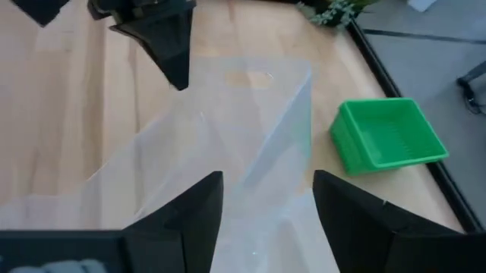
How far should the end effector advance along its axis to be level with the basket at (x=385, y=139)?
approx. 0.31 meters

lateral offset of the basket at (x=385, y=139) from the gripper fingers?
0.24 meters to the right

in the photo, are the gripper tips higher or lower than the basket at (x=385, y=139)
lower

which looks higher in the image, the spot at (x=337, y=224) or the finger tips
the finger tips

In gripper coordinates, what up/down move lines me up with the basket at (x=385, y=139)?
0.10 meters down

